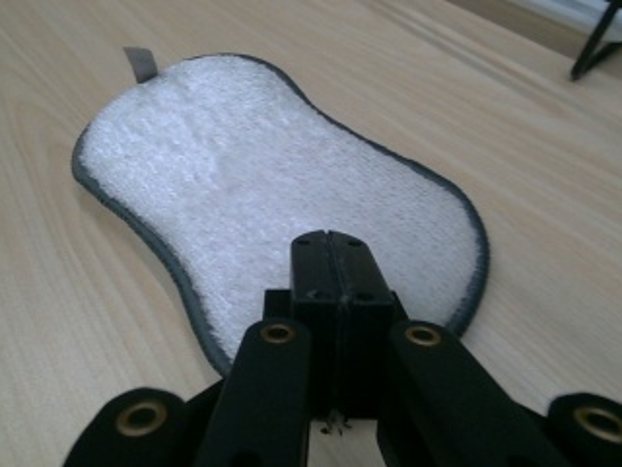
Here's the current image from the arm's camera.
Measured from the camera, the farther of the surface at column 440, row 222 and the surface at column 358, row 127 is the surface at column 358, row 127.
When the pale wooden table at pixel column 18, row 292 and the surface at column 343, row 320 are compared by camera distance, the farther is the pale wooden table at pixel column 18, row 292.
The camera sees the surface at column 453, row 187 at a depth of 15.5 cm.
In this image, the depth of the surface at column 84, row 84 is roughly 20.7 cm.
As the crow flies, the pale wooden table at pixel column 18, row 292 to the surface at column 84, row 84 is 11.5 cm.
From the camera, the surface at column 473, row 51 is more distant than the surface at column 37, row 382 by 6.9 cm.
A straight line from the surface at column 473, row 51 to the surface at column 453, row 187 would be 8.6 cm long.
